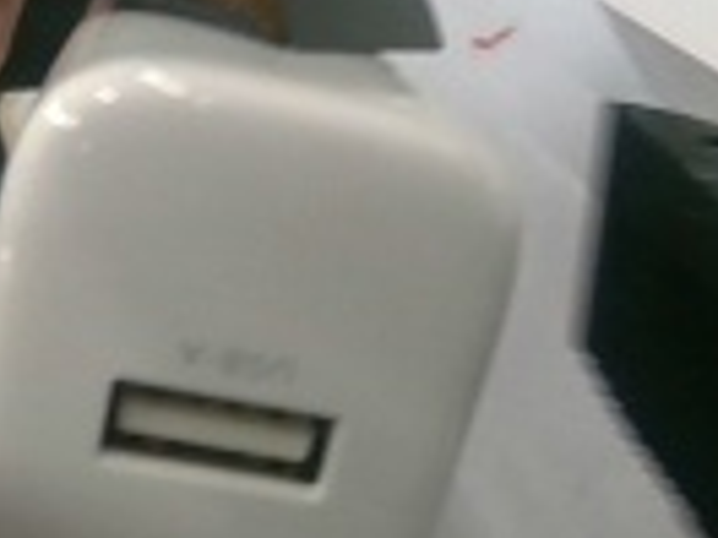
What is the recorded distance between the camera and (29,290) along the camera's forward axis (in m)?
0.085

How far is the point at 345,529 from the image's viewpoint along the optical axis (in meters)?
0.094

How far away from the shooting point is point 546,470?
8.79 inches

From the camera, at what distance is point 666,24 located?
238 millimetres

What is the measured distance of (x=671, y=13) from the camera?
23.9cm

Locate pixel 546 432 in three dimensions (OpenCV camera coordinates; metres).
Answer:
(0.034, 0.031, 0.229)

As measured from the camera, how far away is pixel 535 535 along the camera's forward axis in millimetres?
216

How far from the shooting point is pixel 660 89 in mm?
259

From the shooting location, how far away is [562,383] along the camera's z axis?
0.771 ft

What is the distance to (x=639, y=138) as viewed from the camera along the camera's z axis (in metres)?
0.112

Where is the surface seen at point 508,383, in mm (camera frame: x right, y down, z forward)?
(29, 23, 243)

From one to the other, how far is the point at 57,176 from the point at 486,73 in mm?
243

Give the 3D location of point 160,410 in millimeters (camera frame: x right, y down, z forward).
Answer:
(-15, 11, 89)

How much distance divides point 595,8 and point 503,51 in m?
0.026
